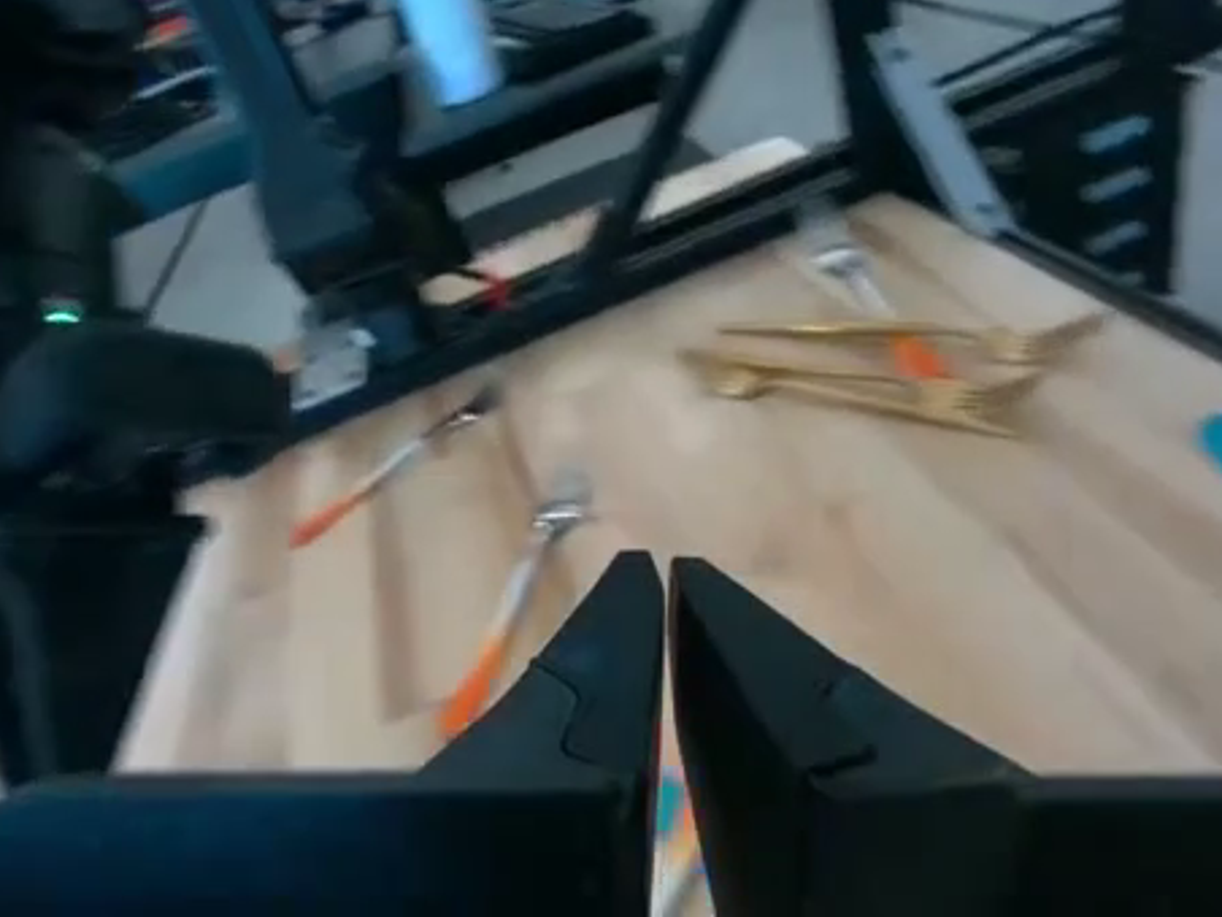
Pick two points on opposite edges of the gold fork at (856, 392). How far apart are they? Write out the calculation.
Physical size ≈ 16.3 cm
Endpoints: (702, 381), (1012, 404)
Size in pixels = √((1012 - 702)² + (404 - 381)²) = 311 px
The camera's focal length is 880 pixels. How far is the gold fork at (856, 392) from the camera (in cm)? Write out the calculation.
Depth = focal length × physical size / size in pixels = 880 × 16.3 / 311 = 46.1 cm
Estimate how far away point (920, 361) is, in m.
0.457
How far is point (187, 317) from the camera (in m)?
3.295
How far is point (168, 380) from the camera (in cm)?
20.0
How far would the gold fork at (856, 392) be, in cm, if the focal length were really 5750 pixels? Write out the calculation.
Depth = focal length × physical size / size in pixels = 5750 × 16.3 / 311 = 301.4 cm
